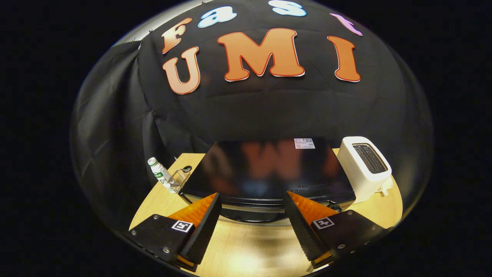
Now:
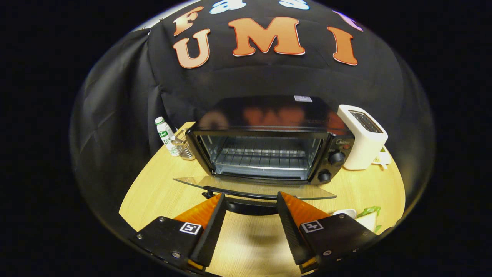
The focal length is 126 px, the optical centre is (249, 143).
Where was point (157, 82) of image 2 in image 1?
[150, 107]
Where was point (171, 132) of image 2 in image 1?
[166, 173]
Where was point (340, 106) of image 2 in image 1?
[344, 139]
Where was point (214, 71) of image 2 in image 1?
[207, 98]
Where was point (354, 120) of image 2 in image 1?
[357, 159]
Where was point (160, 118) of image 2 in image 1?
[153, 159]
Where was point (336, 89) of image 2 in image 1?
[337, 114]
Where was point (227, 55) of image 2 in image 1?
[219, 79]
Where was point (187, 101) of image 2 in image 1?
[183, 128]
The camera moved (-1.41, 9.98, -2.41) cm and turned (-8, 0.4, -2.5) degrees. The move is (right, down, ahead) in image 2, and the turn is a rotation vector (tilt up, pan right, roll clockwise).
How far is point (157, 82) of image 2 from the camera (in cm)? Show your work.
Same point in image 1: (150, 107)
Lens distortion: too large to triangulate
Depth: about 66.5 cm
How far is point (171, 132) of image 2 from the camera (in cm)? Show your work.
Same point in image 1: (166, 173)
Lens distortion: too large to triangulate
Depth: about 39.0 cm
